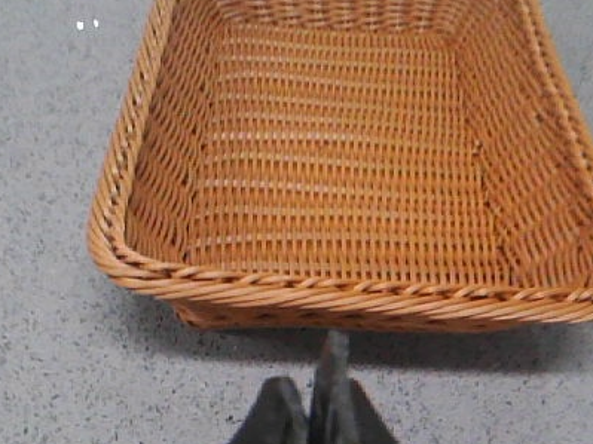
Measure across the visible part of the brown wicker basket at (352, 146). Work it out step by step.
Actual span ≈ 24.3 cm
Edge pixels: (113, 136), (589, 136)
Apparent span = 589 - 113 = 476 px
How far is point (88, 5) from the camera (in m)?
0.56
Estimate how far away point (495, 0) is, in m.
0.51
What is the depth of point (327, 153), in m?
0.44
